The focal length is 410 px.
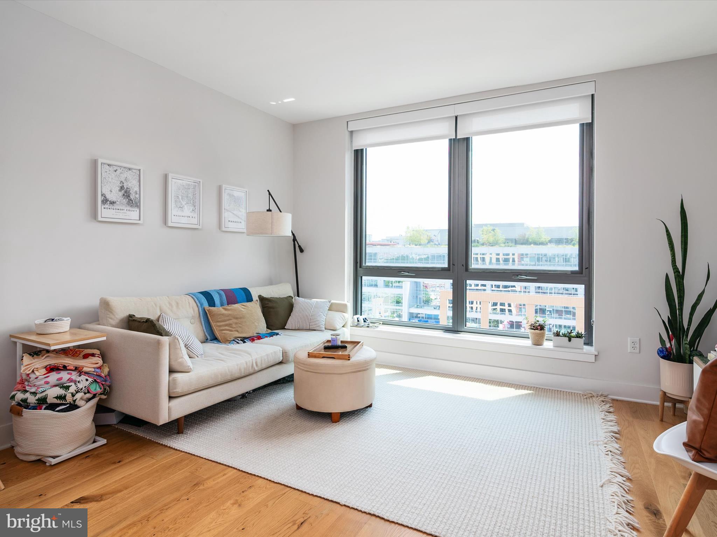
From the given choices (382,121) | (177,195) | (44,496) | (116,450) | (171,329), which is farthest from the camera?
(382,121)

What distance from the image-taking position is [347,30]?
2.91m

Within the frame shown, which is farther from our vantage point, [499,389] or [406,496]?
[499,389]

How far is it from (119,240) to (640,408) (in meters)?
4.30

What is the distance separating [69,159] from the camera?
2.87m

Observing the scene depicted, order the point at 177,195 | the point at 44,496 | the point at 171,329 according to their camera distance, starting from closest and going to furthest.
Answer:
1. the point at 44,496
2. the point at 171,329
3. the point at 177,195

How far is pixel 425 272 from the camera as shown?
459 cm

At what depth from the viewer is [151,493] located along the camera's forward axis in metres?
2.07

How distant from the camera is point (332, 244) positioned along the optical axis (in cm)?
492

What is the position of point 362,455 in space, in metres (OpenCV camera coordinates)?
(0.02, 1.10, 2.45)

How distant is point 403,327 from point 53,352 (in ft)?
10.6

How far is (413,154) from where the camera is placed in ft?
15.4

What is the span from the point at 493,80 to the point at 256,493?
12.3 ft

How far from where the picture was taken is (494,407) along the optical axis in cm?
324

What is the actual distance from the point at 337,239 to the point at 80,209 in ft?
8.52

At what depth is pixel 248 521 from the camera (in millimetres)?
1858

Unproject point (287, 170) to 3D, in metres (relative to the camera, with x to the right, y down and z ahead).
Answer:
(-0.86, -1.20, 5.06)

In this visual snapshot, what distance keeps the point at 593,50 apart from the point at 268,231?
3.02 m

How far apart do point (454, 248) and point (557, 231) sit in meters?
1.00

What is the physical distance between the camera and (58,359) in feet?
8.11

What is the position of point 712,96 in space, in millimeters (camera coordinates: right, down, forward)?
(2738, -1330, 3199)

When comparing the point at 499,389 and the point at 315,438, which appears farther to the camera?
the point at 499,389

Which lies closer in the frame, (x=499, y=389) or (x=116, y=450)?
(x=116, y=450)
